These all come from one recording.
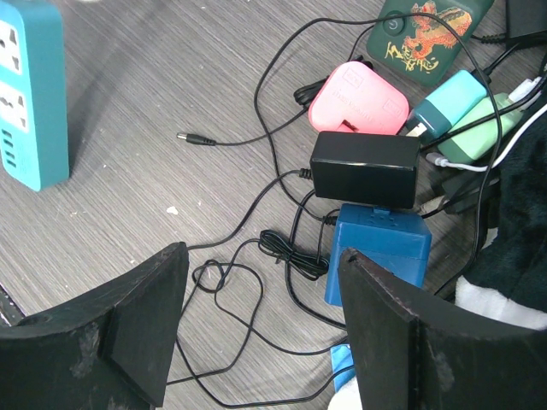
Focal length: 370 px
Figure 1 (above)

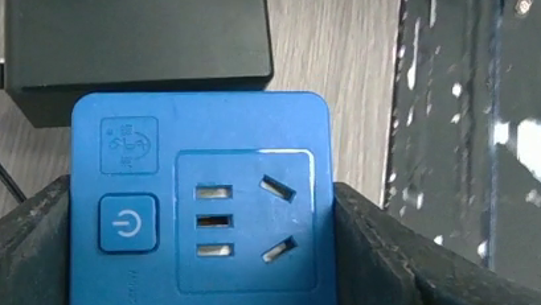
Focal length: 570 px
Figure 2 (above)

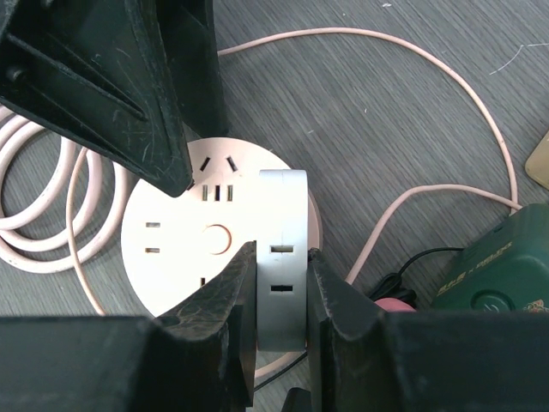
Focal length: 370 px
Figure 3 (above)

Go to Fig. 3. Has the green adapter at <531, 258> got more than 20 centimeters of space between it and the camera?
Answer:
no
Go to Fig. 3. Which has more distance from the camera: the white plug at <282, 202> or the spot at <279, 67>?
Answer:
the spot at <279, 67>
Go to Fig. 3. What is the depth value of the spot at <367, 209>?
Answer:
21.2 centimeters
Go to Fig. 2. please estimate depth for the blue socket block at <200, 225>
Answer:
12.6 centimeters
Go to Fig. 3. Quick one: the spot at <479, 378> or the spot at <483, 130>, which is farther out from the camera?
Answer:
the spot at <483, 130>
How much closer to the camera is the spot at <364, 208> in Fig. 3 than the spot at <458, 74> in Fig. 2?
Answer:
11.5 centimeters
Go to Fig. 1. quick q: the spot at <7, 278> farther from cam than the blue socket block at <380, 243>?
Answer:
yes
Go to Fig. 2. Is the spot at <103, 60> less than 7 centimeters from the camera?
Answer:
no
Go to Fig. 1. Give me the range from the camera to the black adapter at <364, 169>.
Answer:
24.2 centimeters
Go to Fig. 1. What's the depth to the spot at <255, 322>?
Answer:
31.6 centimeters
